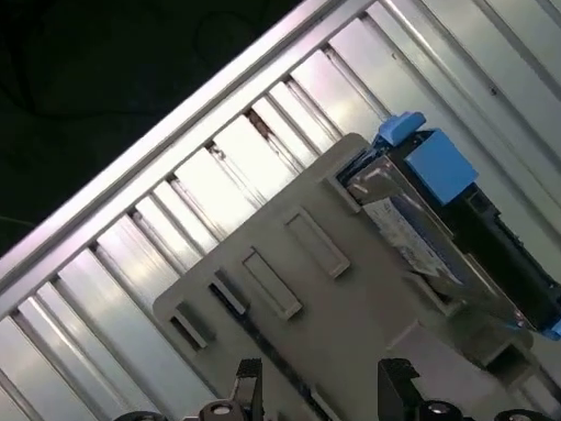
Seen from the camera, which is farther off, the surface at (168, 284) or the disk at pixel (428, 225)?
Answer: the surface at (168, 284)
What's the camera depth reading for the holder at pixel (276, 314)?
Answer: 329 millimeters
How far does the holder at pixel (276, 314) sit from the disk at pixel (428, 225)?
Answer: 164 millimeters
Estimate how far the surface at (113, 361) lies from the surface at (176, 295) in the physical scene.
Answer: 73 millimeters
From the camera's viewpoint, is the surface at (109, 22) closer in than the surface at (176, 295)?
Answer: no
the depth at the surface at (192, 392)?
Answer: 337 millimeters
